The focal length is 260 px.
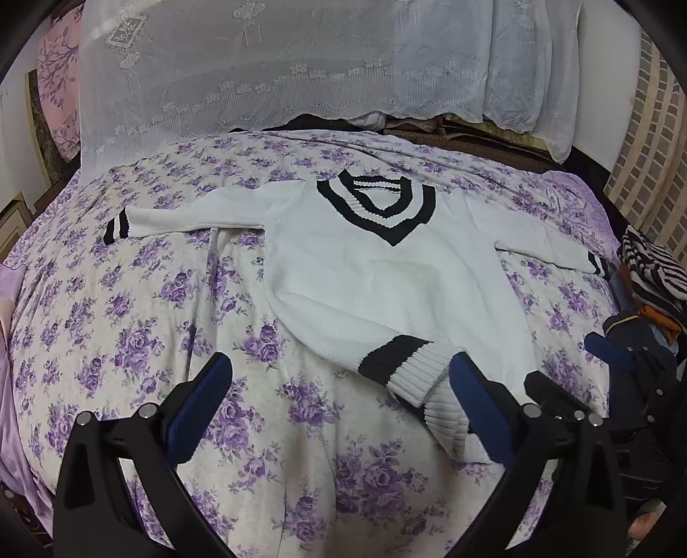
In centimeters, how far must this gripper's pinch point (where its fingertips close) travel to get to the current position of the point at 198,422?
7.7

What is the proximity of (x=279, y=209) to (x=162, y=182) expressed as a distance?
0.37 m

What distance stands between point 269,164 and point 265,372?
0.47 m

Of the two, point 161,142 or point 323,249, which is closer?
point 323,249

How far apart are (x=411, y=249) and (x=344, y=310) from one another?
0.451 ft

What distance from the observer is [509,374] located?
226 mm

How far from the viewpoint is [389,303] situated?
0.29m

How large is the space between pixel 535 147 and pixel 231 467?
3.662 ft

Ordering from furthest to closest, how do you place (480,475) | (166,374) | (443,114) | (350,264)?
1. (443,114)
2. (350,264)
3. (166,374)
4. (480,475)

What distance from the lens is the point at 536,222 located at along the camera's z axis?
0.44 metres

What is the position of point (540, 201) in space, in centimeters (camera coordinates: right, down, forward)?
(48.6, -19.9, 48.7)

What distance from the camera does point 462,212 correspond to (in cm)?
42.1

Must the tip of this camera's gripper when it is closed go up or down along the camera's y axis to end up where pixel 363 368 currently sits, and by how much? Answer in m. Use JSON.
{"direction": "down", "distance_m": 0.033}

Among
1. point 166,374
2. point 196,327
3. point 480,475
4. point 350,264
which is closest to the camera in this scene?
point 480,475

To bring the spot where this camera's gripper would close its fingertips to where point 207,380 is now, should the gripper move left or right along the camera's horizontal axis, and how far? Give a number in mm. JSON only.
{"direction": "left", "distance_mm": 51}

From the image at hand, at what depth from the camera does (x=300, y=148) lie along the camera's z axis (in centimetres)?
60.4

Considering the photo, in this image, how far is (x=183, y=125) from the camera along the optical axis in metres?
0.66

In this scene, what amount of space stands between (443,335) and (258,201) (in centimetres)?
35.6

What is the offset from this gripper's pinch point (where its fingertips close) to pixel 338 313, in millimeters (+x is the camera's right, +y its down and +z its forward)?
(-2, -6, 121)

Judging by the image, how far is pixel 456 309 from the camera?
0.29m

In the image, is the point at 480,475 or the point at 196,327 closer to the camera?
the point at 480,475

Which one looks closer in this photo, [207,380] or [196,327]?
[207,380]

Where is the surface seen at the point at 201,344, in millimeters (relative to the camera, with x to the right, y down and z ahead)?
(-140, 62, 236)

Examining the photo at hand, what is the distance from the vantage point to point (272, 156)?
1.832 ft

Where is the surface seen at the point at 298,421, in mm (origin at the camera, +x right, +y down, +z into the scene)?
(-35, 116, 198)

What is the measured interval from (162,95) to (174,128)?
0.454ft

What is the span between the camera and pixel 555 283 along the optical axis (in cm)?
32.6
